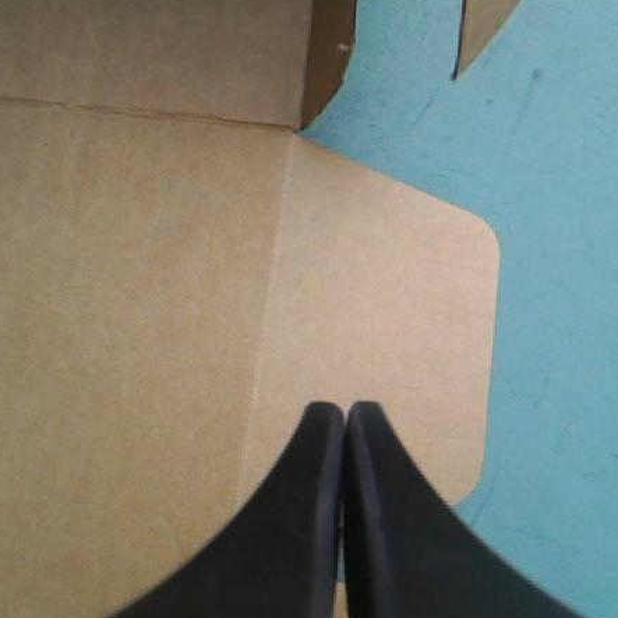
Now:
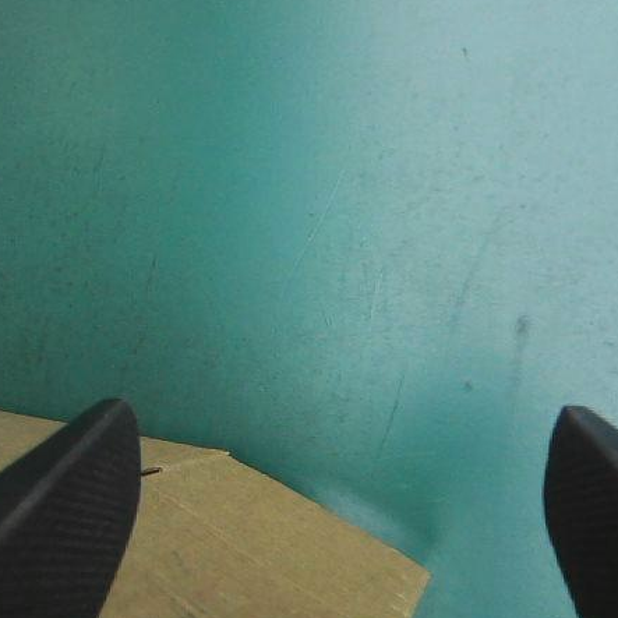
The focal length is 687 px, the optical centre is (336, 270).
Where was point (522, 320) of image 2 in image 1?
[536, 71]
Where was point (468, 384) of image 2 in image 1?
[488, 101]
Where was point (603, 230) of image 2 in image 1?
[604, 33]
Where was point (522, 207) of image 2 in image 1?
[549, 6]
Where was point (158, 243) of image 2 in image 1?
out of view
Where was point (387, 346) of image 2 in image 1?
[430, 65]
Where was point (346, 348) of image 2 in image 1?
[397, 58]
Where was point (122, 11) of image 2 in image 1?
out of view
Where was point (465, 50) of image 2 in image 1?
out of view
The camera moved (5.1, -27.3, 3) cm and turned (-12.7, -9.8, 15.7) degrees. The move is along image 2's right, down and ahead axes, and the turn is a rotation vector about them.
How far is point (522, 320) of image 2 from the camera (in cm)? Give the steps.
Match in image 1: (536, 71)
Lens distortion: small
Without the rotation = (536, 71) rotated by (12.7, 9.8, -15.7) degrees = (603, -203)
Shift in y = -203 - 320 = -523 px
Pixels from centre = -203 - 270 = -473 px
Depth = (focal length * move down - pixels from centre * move ahead) / shift = (687 * (-27.3) - (-473) * 3) / (-523) = (-18755.1 - (-1419)) / (-523) = -17336.1 / (-523) = 33.1 cm
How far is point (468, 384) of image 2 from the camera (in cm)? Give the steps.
Match in image 1: (488, 101)
Lens distortion: small
Without the rotation = (488, 101) rotated by (12.7, 9.8, -15.7) degrees = (554, -144)
Shift in y = -144 - 384 = -528 px
Pixels from centre = -144 - 270 = -414 px
Depth = (focal length * move down - pixels from centre * move ahead) / shift = (687 * (-27.3) - (-414) * 3) / (-528) = (-18755.1 - (-1242)) / (-528) = -17513.1 / (-528) = 33.2 cm
